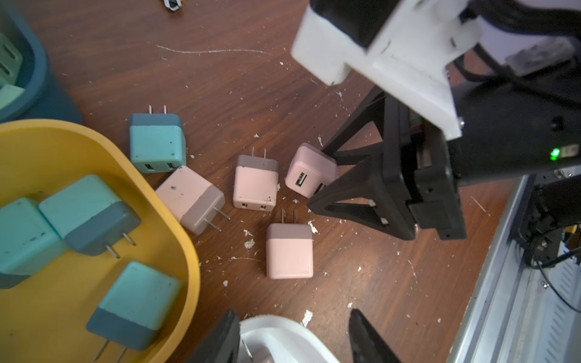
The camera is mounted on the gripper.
Prompt: Cropping in from just one edge, from which edge, top or bottom, would the pale blue block at <142, 295> survive longer than the teal-blue plug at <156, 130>? Answer in JSON.
Response: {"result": "top"}

Prompt: Coming at the teal-blue plug from the side nearest the gripper: is that from the right or left in the image? Answer in JSON.
Response: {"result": "right"}

Prompt: Would pulling the teal-blue plug to the left bring it closer to the centre of the photo? Answer in JSON.
Response: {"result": "no"}

Prompt: Is the pixel column number of the yellow tray at <51, 152> lower than that of the image's centre column? Answer in JSON.
Response: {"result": "yes"}

